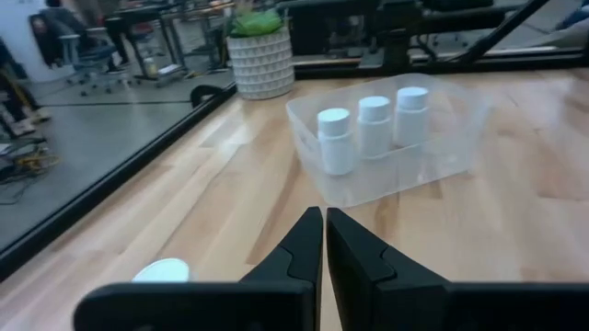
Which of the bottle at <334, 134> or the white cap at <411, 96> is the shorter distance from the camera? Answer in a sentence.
Of the bottle at <334, 134> and the white cap at <411, 96>, the camera is closer to the bottle.

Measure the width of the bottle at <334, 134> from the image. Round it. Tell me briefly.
The width of the bottle at <334, 134> is 3 cm.

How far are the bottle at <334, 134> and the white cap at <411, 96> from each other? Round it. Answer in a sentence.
The bottle at <334, 134> and the white cap at <411, 96> are 13 cm apart.

